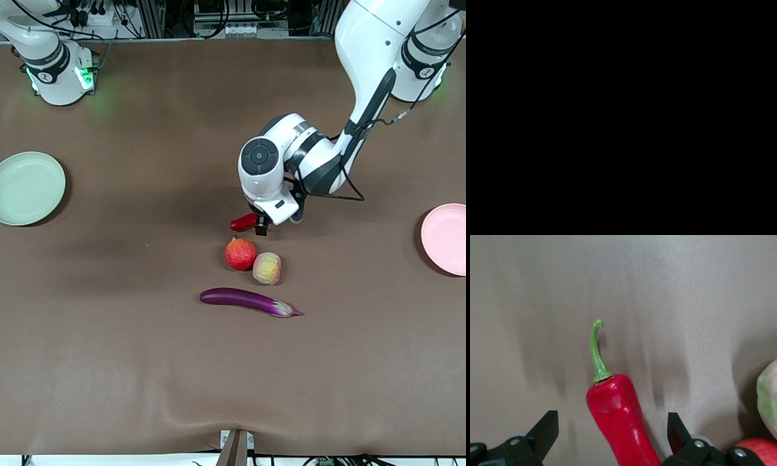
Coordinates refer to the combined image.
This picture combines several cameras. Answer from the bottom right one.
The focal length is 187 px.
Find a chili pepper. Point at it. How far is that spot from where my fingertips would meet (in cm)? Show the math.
Where the fingertips would meet: at (613, 423), depth ≈ 16.4 cm
Chili pepper: at (616, 420), depth ≈ 13.9 cm
Forward = object depth − fingertip depth = 13.9 − 16.4 = -2.5 cm
Right of the fingertips ≈ 0.4 cm
Down from the fingertips ≈ -1.2 cm
Straight-line distance = √(forward² + right² + down²) = √((-2.5)² + 0.4² + (-1.2)²) = 2.8 cm
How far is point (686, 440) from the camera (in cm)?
11.4
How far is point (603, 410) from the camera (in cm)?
14.0
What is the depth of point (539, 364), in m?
0.182
